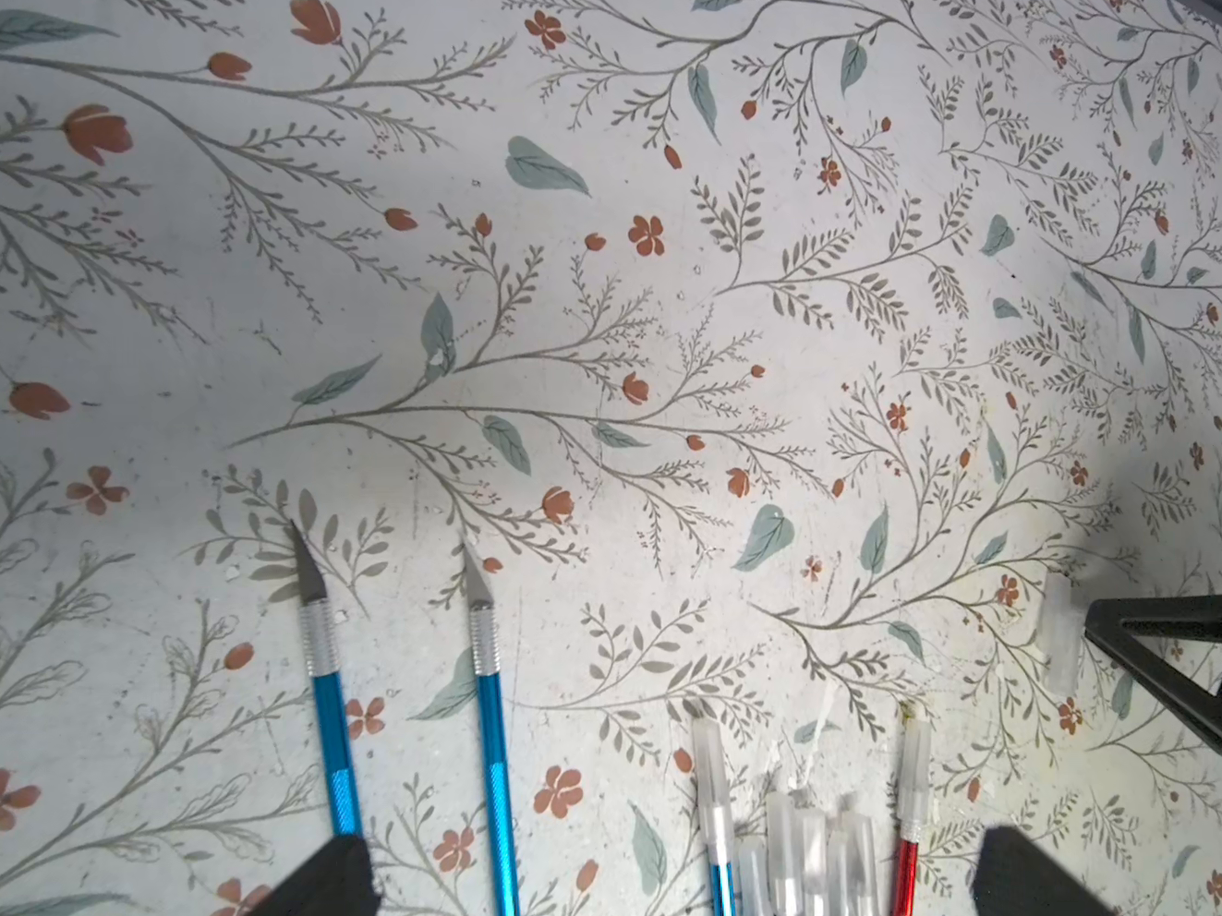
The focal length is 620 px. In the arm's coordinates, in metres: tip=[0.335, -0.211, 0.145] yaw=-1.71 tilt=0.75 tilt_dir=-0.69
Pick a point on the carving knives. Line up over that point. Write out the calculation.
Carving knives: pixel (499, 799)
Spot straight below the gripper: (506, 728)
Error right in the picture ≈ -0.001 m
Error up in the picture ≈ -0.020 m
Picture right, in the arm's axes = (cos(yaw), sin(yaw)) = (cos(-1.71), sin(-1.71)) = (-0.139, -0.990)
Picture up, in the arm's axes = (-sin(yaw), cos(yaw)) = (0.990, -0.139)
Move = error right × picture right + error up × picture up = -0.001 × (-0.139, -0.990) + (-0.020) × (0.990, -0.139) = (-0.020, 0.004) m
New position = tip + move = (0.335, -0.211) + (-0.020, 0.004) = (0.315, -0.207) m
Distance to move = √((-0.020)² + 0.004²) = 0.02040 m
Already lined up (within 0.02 m)? 0.02040 ≥ 0.02, so no
